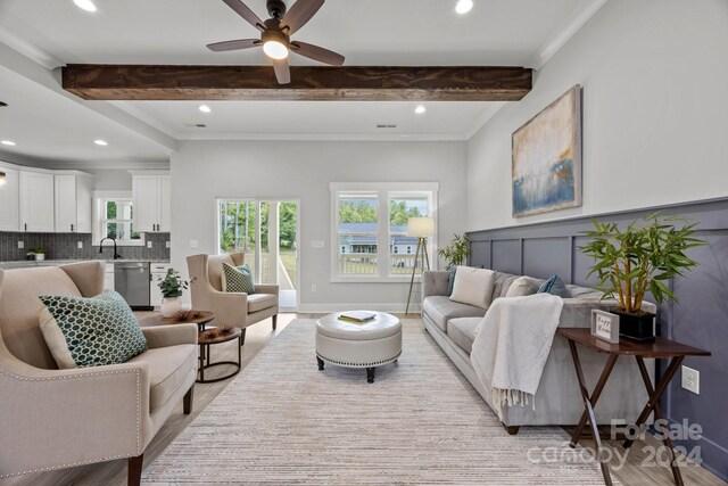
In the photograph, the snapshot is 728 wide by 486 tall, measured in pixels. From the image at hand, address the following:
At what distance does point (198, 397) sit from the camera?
2.36m

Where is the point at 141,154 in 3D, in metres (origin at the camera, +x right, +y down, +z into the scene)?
(-3.87, -1.54, 5.39)

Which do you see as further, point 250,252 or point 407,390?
point 250,252

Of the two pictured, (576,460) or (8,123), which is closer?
(576,460)

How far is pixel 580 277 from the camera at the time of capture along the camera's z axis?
2549 mm

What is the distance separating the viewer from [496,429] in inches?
76.9

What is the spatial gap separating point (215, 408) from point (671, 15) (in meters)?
3.79

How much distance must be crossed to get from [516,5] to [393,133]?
279 centimetres

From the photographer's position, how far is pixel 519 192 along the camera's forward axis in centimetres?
346

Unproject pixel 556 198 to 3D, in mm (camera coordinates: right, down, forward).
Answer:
(1758, -404, 2822)

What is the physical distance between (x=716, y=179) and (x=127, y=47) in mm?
4520

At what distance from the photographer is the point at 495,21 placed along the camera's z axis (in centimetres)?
258

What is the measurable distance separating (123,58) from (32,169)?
4.02 metres

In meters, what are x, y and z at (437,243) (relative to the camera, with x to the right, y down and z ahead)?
(1.24, 0.00, 5.24)

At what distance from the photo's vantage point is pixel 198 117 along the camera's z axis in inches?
177

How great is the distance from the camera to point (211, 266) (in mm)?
3773

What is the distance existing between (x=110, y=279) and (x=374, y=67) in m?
5.56

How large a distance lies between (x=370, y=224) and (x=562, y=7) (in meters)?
3.57

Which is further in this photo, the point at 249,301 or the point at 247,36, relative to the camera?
the point at 249,301

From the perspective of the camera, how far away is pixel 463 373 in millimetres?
2584

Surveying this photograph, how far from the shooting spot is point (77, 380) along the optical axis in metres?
1.32

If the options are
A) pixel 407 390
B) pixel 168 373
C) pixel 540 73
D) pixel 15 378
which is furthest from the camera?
pixel 540 73

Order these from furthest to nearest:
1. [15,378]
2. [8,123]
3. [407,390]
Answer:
[8,123], [407,390], [15,378]
